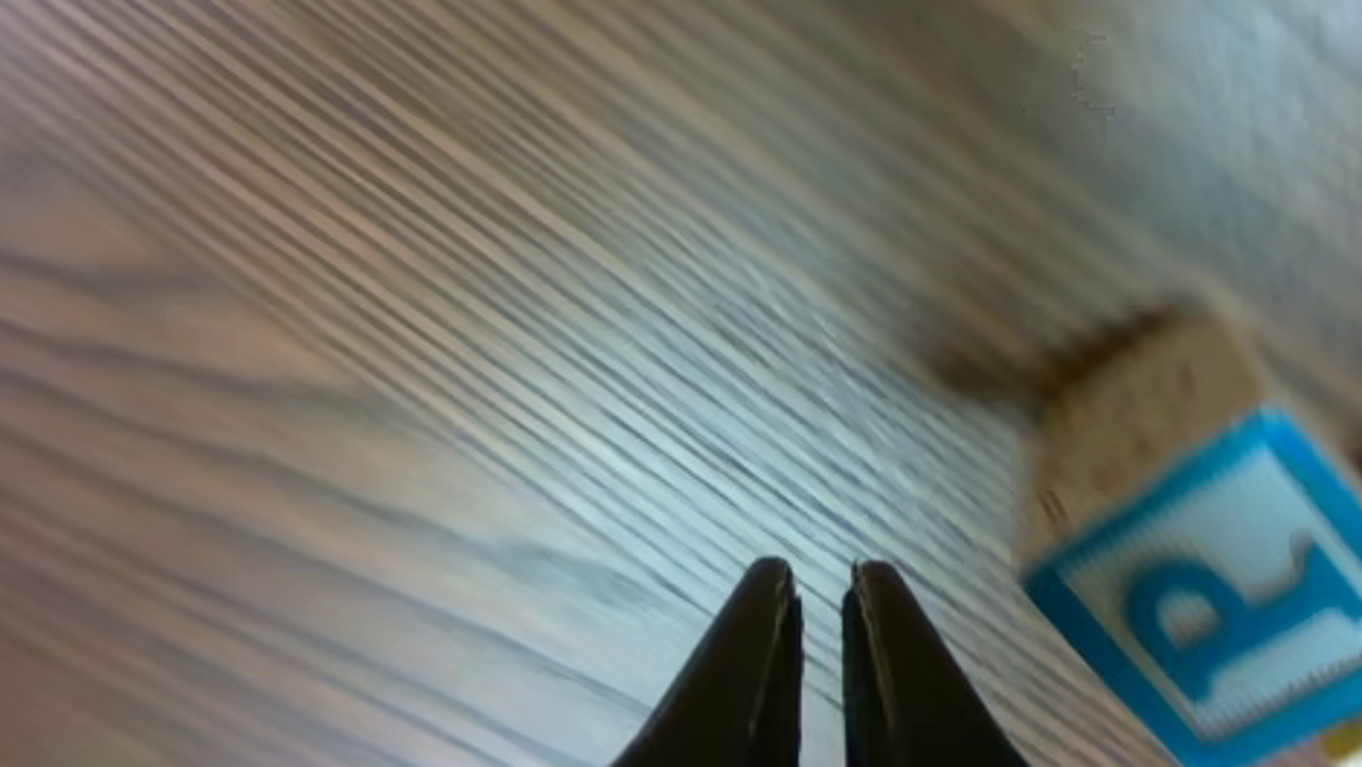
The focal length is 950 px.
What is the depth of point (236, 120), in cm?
12.8
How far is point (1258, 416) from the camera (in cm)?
8.4
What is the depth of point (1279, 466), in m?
0.082
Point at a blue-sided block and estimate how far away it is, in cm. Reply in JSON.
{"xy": [1247, 602], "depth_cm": 8.5}
